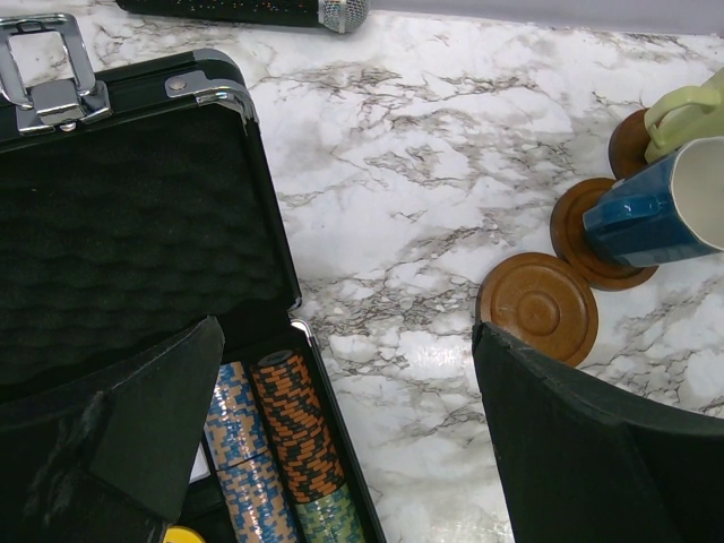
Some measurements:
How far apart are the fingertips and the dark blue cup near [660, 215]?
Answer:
~270 mm
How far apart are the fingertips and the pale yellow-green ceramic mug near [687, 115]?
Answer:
~370 mm
